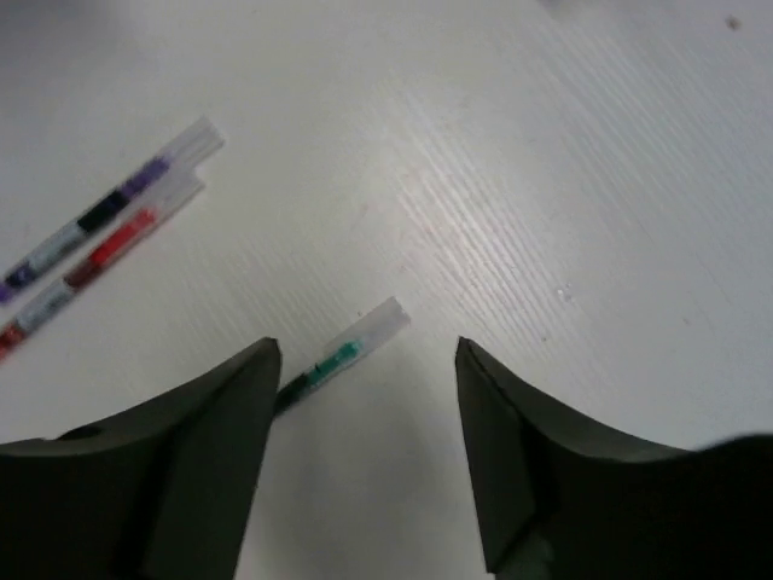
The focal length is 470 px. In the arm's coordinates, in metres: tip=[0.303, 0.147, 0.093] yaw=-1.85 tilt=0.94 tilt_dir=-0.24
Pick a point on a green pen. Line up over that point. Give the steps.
Green pen: at (332, 360)
Going straight down, the gripper lands at: (381, 340)
Gap right in the picture ≈ -0.023 m
Gap up in the picture ≈ -0.010 m
Picture right, in the arm's axes = (cos(yaw), sin(yaw)) = (cos(-1.85), sin(-1.85)) = (-0.276, -0.961)
Picture up, in the arm's axes = (-sin(yaw), cos(yaw)) = (0.961, -0.276)
Move = gap right * picture right + gap up * picture up = -0.023 * (-0.276, -0.961) + (-0.010) * (0.961, -0.276) = (-0.003, 0.025) m
New position = tip + move = (0.303, 0.147) + (-0.003, 0.025) = (0.300, 0.172) m
Distance to move = sqrt((-0.003)^2 + 0.025^2) = 0.025 m
Lined up before the move (within 0.02 m)? 0.025 >= 0.02, so no
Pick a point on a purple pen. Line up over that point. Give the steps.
Purple pen: at (125, 197)
Going straight down, the gripper lands at: (381, 340)
Gap right in the picture ≈ -0.127 m
Gap up in the picture ≈ 0.070 m
Picture right, in the arm's axes = (cos(yaw), sin(yaw)) = (cos(-1.85), sin(-1.85)) = (-0.276, -0.961)
Picture up, in the arm's axes = (-sin(yaw), cos(yaw)) = (0.961, -0.276)
Move = gap right * picture right + gap up * picture up = -0.127 * (-0.276, -0.961) + 0.070 * (0.961, -0.276) = (0.102, 0.103) m
New position = tip + move = (0.303, 0.147) + (0.102, 0.103) = (0.405, 0.250) m
Distance to move = sqrt(0.102^2 + 0.103^2) = 0.145 m
Lined up before the move (within 0.02 m)? 0.145 >= 0.02, so no
